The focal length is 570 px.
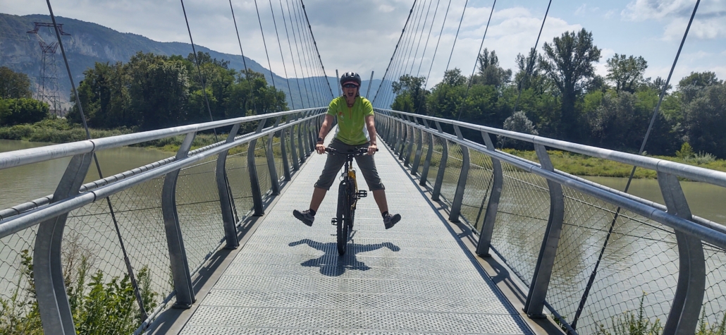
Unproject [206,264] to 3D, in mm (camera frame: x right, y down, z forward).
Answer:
(-1130, 701, 4105)

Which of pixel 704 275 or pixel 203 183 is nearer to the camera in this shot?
pixel 704 275

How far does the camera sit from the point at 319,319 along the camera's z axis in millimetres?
3162

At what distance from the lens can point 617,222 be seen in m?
3.64

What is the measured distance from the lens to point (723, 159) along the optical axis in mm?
17438

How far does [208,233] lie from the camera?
5398 mm

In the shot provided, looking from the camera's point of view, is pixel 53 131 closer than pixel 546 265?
No

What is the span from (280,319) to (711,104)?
2307 cm

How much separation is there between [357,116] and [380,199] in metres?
0.76

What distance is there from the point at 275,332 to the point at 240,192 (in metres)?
2.95

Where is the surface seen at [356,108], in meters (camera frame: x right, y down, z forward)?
(-0.06, -0.49, 4.75)

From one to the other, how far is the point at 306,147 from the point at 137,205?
10.6 m

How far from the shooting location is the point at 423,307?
3406mm

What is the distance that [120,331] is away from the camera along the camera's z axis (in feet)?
12.2

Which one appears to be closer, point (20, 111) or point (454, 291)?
point (454, 291)

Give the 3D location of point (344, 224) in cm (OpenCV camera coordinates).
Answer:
(-15, 46, 459)

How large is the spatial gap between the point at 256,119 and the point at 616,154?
13.0ft

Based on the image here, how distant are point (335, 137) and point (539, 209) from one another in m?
1.86

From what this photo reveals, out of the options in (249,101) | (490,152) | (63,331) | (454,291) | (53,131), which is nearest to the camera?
(63,331)

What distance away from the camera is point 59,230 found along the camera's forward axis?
1.90 meters

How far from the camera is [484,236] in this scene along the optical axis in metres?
4.57

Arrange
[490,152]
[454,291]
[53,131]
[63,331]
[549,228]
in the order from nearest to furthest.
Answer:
[63,331]
[549,228]
[454,291]
[490,152]
[53,131]

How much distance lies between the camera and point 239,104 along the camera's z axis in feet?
185
